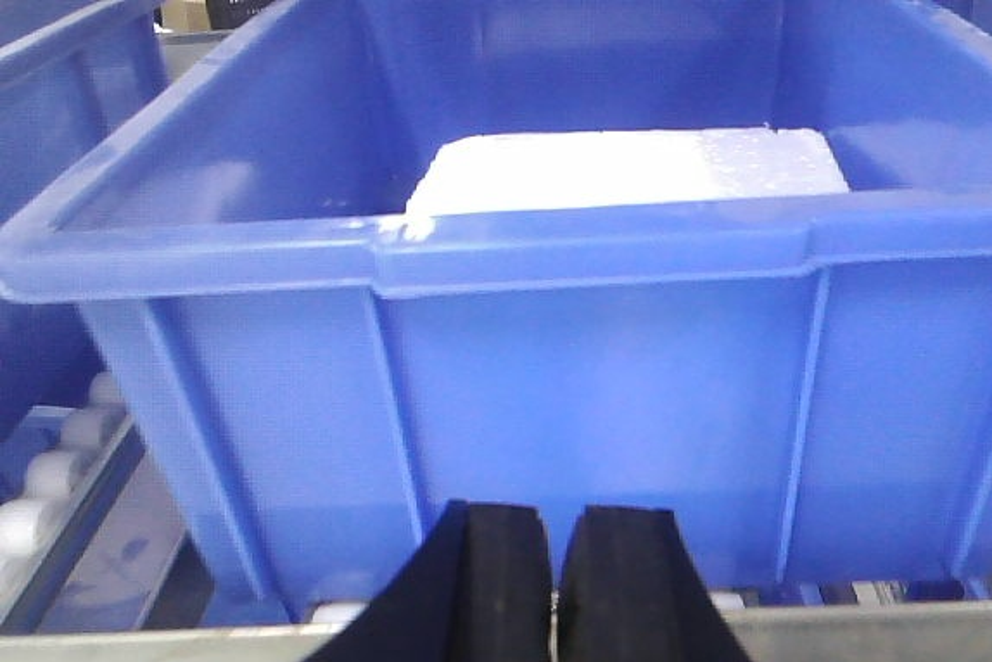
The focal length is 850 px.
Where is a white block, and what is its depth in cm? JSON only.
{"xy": [623, 171], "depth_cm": 49.4}
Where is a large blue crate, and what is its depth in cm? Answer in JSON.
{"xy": [588, 348], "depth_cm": 27.3}
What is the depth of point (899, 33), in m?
0.429
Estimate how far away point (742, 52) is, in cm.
65.1
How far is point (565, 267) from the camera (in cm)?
23.7
